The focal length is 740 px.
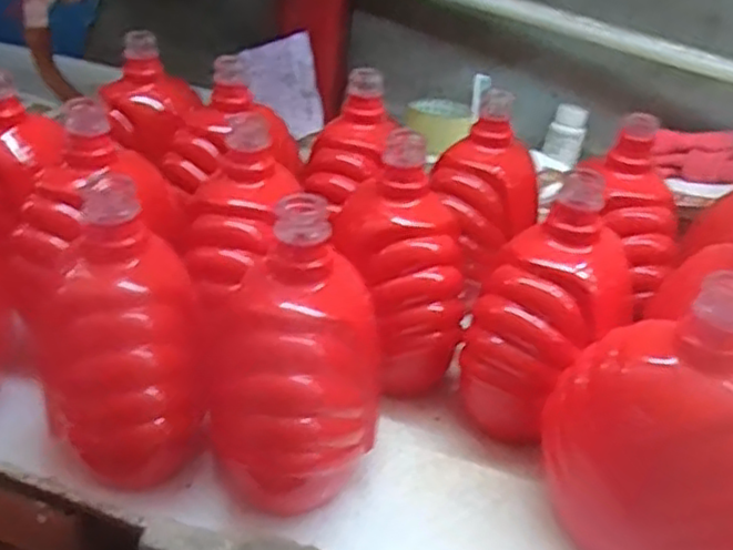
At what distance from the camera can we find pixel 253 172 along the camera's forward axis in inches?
18.49

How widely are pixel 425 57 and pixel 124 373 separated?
62.3cm

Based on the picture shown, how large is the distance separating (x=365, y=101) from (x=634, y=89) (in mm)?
395

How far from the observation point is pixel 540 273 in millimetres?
431

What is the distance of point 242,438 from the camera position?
1.251 feet

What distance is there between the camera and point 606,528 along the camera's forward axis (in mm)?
383

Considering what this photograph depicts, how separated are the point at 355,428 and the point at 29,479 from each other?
0.625 feet

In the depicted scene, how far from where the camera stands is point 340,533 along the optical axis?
40.2 cm

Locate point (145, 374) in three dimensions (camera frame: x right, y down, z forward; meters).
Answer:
(-0.113, 0.051, 0.380)

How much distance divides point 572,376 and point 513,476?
0.298 feet

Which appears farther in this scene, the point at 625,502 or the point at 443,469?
the point at 443,469

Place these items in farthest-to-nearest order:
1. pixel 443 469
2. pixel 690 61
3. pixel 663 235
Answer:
pixel 690 61 > pixel 663 235 > pixel 443 469

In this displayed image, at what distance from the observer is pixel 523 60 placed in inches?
33.22

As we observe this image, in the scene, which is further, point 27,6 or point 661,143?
point 661,143

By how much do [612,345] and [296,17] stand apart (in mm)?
548

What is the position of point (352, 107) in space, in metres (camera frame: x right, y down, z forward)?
(-0.011, -0.129, 0.569)

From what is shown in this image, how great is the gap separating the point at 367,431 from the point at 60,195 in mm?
245

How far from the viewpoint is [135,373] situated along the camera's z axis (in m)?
0.378

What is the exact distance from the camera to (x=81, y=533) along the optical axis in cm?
43.4

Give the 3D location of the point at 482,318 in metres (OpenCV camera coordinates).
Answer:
(0.069, 0.026, 0.438)

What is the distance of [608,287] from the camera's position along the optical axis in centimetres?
43.8

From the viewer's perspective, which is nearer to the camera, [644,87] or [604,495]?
[604,495]

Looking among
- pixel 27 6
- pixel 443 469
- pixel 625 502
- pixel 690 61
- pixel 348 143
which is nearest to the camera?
pixel 625 502
